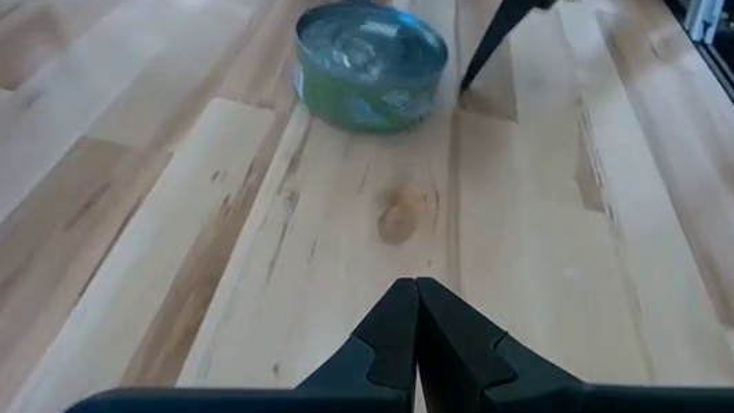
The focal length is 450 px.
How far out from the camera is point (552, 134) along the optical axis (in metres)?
0.268

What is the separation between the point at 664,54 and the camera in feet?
1.216

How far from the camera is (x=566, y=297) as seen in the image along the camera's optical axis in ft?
0.624

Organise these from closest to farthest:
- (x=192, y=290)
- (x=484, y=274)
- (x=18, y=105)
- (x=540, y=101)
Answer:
(x=192, y=290) < (x=484, y=274) < (x=18, y=105) < (x=540, y=101)

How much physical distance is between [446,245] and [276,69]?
149mm

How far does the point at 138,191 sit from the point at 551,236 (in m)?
0.188

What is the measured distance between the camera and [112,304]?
0.520ft

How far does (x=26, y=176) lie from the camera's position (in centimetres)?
19.0

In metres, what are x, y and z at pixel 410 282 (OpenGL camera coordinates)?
(0.010, -0.018, -0.103)

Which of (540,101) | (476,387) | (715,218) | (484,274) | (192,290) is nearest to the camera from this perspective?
(476,387)

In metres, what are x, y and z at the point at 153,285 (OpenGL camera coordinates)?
(-0.079, -0.029, -0.166)

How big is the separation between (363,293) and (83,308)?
100mm

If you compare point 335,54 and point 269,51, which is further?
point 269,51

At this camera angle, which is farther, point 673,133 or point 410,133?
point 673,133

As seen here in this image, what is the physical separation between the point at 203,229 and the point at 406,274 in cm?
8.6

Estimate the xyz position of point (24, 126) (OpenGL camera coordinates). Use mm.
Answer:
(-157, 36, -208)

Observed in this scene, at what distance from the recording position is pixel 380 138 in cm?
24.1

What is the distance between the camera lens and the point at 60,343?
14.7 cm

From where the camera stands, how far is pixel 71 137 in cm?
20.8

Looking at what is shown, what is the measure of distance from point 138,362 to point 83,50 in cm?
19.1

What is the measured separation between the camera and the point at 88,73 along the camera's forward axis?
0.239 meters

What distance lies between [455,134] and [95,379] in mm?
200
